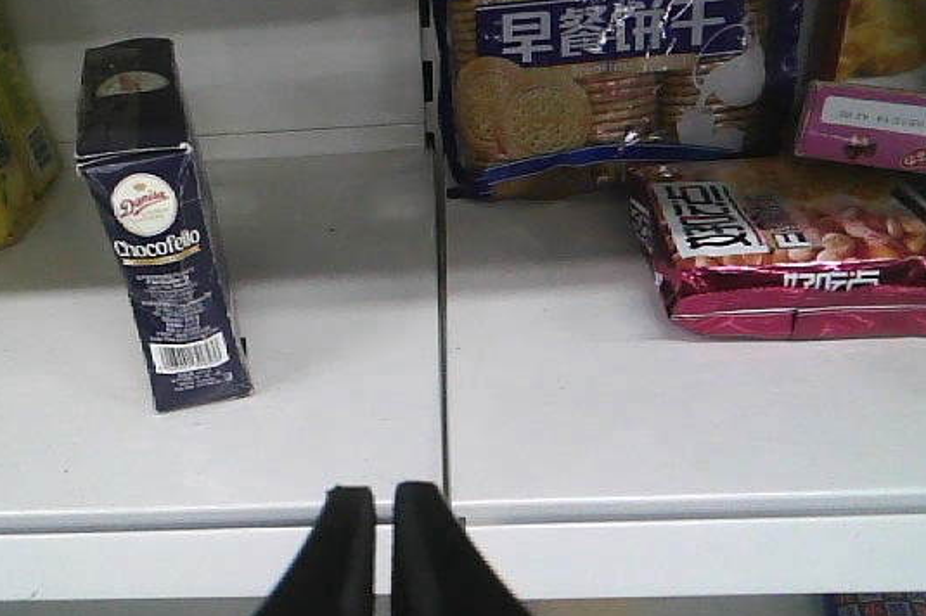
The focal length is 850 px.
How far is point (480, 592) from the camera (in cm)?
8.6
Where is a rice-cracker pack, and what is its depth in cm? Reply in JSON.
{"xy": [594, 59], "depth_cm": 45.9}
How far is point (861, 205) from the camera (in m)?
0.376
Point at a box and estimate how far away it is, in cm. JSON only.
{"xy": [141, 166], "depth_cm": 31.0}
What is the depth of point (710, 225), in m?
0.376
